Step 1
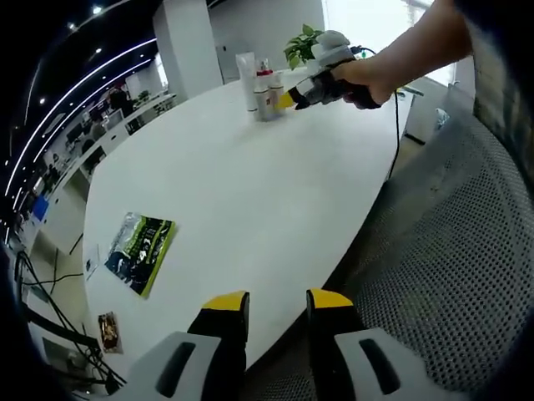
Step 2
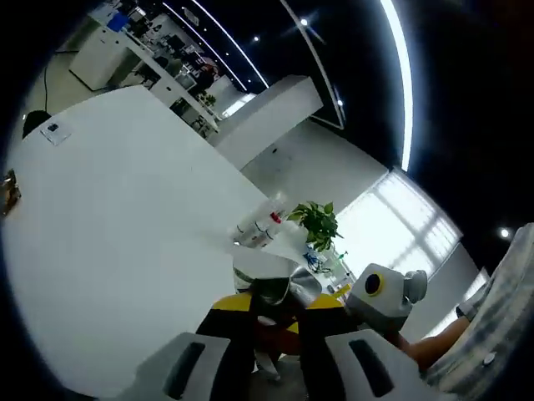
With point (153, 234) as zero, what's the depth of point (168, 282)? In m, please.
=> -0.033
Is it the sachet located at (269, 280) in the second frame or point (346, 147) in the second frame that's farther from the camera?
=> point (346, 147) in the second frame
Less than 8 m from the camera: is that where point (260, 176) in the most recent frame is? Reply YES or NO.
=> YES
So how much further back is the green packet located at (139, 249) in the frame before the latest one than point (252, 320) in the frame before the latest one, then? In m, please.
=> 0.061
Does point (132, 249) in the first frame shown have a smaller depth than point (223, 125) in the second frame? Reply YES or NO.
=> YES
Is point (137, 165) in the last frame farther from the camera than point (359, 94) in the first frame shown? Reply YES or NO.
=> YES
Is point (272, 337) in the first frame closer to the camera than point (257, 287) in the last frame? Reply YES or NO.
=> NO
